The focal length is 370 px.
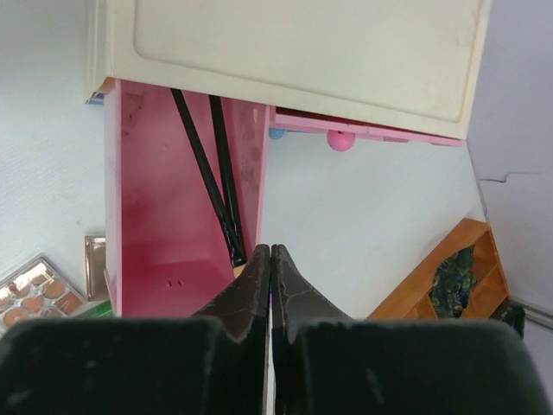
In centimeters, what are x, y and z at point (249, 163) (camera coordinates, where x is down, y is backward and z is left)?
(-2.4, -20.7, 1.5)

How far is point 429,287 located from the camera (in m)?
0.575

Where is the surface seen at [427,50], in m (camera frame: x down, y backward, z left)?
(-0.096, -0.228, -0.092)

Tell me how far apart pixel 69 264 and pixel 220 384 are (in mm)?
389

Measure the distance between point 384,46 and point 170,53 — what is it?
122 mm

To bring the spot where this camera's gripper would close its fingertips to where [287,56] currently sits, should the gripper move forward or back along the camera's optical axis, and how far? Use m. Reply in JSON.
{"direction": "forward", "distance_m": 0.034}

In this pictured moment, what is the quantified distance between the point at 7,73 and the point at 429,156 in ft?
1.788

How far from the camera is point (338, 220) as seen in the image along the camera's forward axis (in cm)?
52.6

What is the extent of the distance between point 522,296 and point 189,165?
761mm

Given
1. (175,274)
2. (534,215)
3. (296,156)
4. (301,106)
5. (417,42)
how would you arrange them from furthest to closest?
(534,215)
(296,156)
(175,274)
(417,42)
(301,106)

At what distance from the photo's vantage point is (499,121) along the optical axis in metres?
0.560

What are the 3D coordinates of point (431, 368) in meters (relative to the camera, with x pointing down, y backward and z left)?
(0.013, -0.031, -0.013)

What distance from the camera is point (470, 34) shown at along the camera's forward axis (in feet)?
0.798

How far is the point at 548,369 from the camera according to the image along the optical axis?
0.653 metres

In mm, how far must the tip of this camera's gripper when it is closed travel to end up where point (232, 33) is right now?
99

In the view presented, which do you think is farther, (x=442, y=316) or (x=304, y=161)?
(x=442, y=316)

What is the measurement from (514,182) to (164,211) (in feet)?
1.907

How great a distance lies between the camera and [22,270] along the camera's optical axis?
34.8cm

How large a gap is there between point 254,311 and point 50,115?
1.131 ft

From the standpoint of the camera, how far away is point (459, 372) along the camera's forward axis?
0.101 ft

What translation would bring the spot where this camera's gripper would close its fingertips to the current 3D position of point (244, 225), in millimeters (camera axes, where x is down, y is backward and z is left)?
(-7, -64, 15)

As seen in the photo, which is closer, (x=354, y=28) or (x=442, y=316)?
(x=354, y=28)

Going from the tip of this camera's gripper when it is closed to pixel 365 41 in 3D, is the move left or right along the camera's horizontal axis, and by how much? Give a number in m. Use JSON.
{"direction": "right", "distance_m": 0.052}

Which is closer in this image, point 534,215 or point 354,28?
point 354,28

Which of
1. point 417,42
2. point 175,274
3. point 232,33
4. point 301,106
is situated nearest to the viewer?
point 232,33

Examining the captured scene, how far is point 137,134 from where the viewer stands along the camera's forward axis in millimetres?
231

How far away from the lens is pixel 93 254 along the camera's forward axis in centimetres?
37.4
